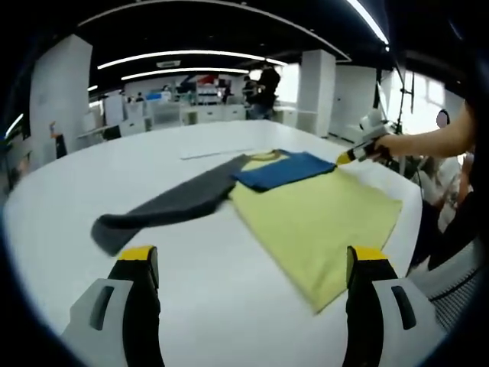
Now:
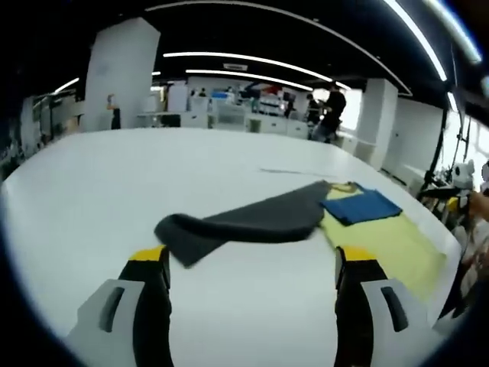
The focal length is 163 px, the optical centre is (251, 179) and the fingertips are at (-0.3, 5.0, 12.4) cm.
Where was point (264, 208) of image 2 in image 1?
[174, 192]
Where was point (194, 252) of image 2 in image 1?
[117, 244]
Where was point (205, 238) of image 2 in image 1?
[125, 230]
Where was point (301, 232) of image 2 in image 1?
[205, 207]
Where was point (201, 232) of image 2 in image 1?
[121, 226]
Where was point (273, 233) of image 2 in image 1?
[176, 213]
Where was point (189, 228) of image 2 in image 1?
[112, 224]
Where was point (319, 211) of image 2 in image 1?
[229, 184]
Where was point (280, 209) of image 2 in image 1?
[189, 190]
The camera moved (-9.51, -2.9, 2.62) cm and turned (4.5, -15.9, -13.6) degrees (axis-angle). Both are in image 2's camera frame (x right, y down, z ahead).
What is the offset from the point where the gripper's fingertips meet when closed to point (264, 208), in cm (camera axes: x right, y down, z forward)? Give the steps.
Same point in image 1: (174, 192)
Lens distortion: too large to triangulate
Depth by eye ~ 29.7 cm
Right of the camera = (x - centre x) * depth / focal length = (264 - 251) * 29.7 / 163 = 2.4 cm
Down from the camera = (y - centre y) * depth / focal length = (208 - 179) * 29.7 / 163 = 5.3 cm
Offset = (right, down, depth) - fingertips = (2.4, 5.3, 29.7) - (-0.3, 5.0, 12.4) = (2.7, 0.3, 17.3) cm
Between the fingers? no
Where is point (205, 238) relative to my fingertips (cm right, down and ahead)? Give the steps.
Same point in image 1: (125, 230)
Lens distortion: too large to triangulate
Depth by eye ~ 21.5 cm
Right of the camera ~ -6.5 cm
Down from the camera ~ 8.5 cm
Offset = (right, down, depth) - fingertips = (-6.5, 8.5, 21.5) - (-0.3, 5.0, 12.4) = (-6.2, 3.5, 9.1) cm
Between the fingers? no
